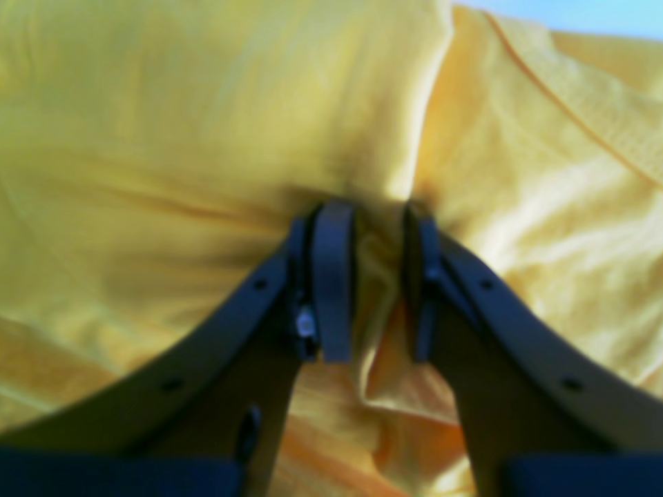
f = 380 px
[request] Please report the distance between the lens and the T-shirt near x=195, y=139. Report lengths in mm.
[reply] It's roughly 119 millimetres from the lens.
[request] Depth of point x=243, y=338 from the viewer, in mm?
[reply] 69 millimetres or so.
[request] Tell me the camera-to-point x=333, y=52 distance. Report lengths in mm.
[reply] Point x=333, y=52 sits about 109 millimetres away.
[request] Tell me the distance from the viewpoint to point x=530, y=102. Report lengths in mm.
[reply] Its depth is about 105 millimetres.
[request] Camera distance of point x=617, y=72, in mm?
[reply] About 105 millimetres from the camera.
